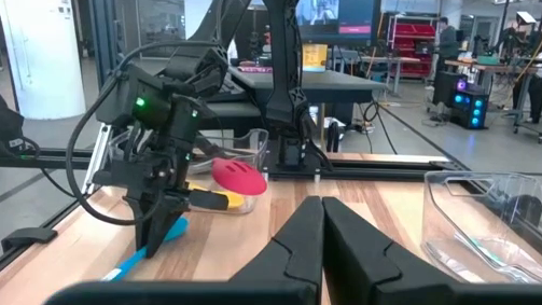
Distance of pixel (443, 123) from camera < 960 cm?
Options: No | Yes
Yes

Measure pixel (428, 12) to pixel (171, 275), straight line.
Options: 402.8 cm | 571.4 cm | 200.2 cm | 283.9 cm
571.4 cm

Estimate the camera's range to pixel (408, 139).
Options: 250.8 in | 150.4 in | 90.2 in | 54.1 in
150.4 in

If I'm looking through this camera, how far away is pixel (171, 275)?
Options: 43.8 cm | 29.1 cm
43.8 cm

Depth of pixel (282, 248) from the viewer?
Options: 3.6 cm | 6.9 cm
6.9 cm

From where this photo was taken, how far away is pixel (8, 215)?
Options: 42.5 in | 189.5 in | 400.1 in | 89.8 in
89.8 in

